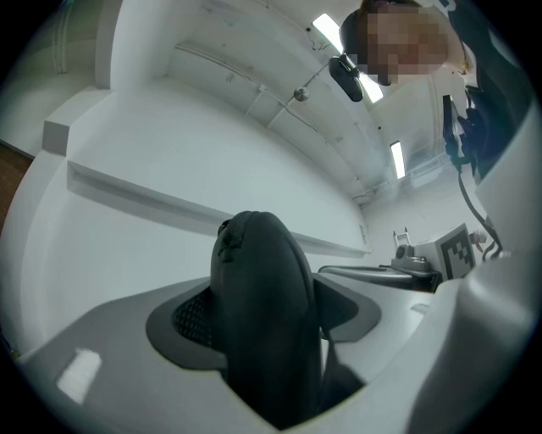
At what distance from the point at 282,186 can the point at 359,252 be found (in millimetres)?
2560

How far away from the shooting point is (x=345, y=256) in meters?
2.184

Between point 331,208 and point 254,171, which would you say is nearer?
point 254,171

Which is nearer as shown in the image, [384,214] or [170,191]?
[170,191]

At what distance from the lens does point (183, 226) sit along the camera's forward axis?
2.772 feet

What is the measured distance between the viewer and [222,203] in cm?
94.5

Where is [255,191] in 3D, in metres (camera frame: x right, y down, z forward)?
(-0.135, -0.219, 1.200)

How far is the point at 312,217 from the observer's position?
1679mm

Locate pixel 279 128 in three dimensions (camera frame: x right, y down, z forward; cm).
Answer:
(15.7, -143.2, 187.9)

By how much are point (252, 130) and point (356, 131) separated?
5.958ft

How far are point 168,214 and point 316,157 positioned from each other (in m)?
2.592

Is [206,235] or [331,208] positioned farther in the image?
[331,208]

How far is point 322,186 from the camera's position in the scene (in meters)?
2.291

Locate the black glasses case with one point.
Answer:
(262, 314)

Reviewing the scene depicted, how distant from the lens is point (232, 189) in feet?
3.434

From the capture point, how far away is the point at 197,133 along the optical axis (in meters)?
1.003

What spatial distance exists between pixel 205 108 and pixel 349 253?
3.403 meters

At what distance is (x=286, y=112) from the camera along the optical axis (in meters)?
1.635
